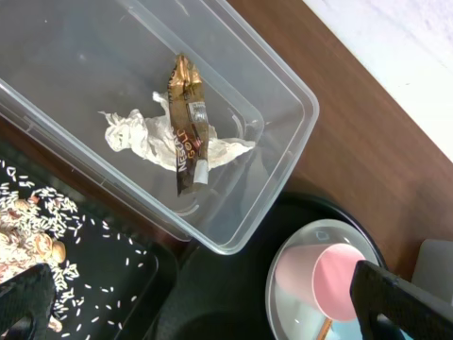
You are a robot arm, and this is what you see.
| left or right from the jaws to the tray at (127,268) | left |
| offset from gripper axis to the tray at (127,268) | left: 8 cm, then down: 15 cm |
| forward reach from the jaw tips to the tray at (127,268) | 17 cm |
